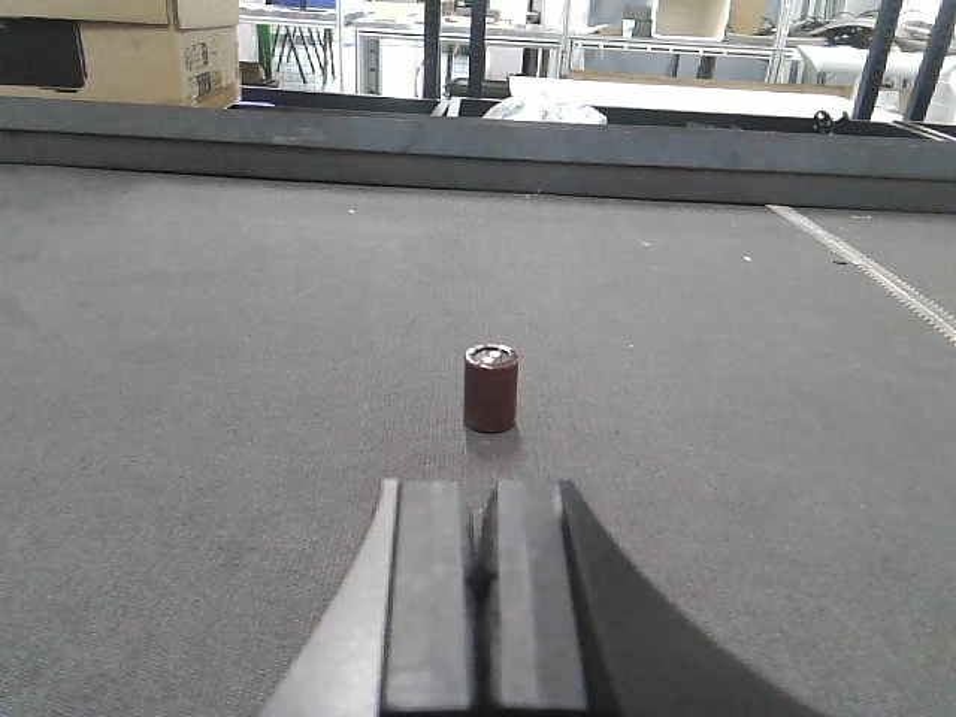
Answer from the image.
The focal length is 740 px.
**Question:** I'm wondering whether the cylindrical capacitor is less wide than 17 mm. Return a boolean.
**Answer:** False

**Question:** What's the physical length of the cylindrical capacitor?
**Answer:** 49 mm.

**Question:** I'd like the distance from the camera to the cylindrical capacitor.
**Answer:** 399 mm.

